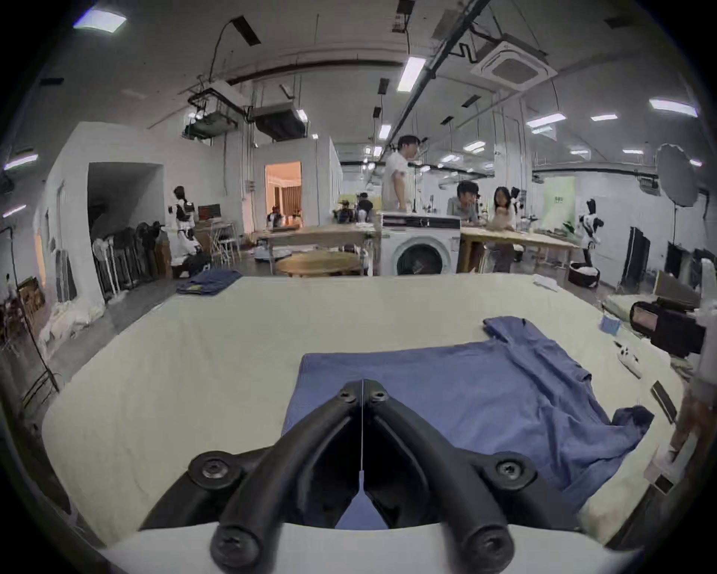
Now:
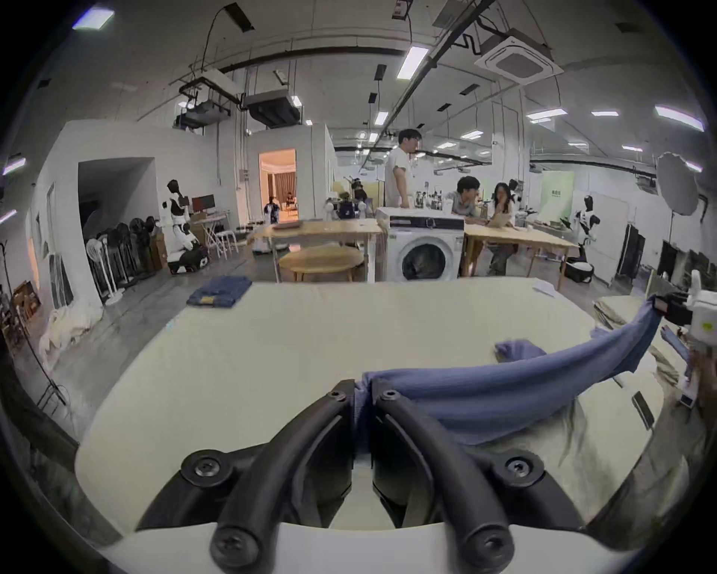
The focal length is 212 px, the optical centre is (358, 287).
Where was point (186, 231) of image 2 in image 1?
[190, 237]
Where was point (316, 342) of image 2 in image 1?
[288, 323]
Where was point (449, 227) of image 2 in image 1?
[444, 226]
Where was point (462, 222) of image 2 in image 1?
[457, 222]
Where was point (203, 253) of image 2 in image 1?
[206, 259]
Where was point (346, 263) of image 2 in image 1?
[342, 266]
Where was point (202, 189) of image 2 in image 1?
[209, 198]
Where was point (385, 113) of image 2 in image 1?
[389, 126]
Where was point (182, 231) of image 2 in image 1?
[186, 236]
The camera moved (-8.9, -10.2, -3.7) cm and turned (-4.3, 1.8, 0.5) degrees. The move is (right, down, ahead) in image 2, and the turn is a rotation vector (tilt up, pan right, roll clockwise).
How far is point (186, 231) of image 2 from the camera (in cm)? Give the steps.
In image 1: (190, 237)
Lens distortion: too large to triangulate
Depth ≈ 260.0 cm
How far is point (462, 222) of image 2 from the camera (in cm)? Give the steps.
In image 1: (457, 222)
Lens distortion: too large to triangulate
Depth ≈ 138.0 cm
